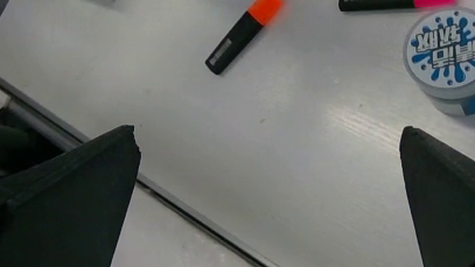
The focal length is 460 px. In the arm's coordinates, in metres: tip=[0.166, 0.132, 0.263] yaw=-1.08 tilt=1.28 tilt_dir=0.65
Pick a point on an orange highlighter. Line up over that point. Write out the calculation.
Orange highlighter: at (266, 6)
Going straight down, the gripper lands at: (431, 204)
Offset right in the picture ≈ -0.141 m
Offset up in the picture ≈ 0.203 m
Picture right, in the arm's axes = (cos(yaw), sin(yaw)) = (cos(-1.08), sin(-1.08)) = (0.471, -0.882)
Picture up, in the arm's axes = (-sin(yaw), cos(yaw)) = (0.882, 0.471)
Move = offset right × picture right + offset up × picture up = -0.141 × (0.471, -0.882) + 0.203 × (0.882, 0.471) = (0.113, 0.220) m
Target = tip + move = (0.166, 0.132) + (0.113, 0.220) = (0.279, 0.352) m
Length of the move = √(0.113² + 0.220²) = 0.247 m
Already lined up (within 0.02 m)? 0.247 ≥ 0.02, so no
